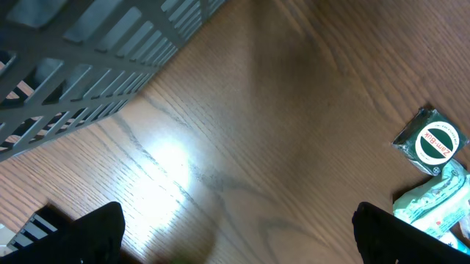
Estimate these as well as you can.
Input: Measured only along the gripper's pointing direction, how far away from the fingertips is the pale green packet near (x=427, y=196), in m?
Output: ~0.167 m.
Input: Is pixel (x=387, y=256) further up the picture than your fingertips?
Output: No.
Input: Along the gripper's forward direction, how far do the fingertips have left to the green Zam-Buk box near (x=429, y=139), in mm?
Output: ~193 mm.
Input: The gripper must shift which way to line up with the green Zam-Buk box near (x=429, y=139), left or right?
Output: Right.
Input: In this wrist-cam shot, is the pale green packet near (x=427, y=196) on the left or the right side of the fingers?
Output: Right.
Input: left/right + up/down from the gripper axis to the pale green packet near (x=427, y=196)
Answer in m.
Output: Right: 0.246 m / down: 0.137 m.
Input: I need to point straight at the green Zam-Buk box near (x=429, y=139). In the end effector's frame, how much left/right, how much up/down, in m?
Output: Right: 0.243 m / down: 0.067 m.
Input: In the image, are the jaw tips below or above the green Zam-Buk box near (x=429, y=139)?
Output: Below.
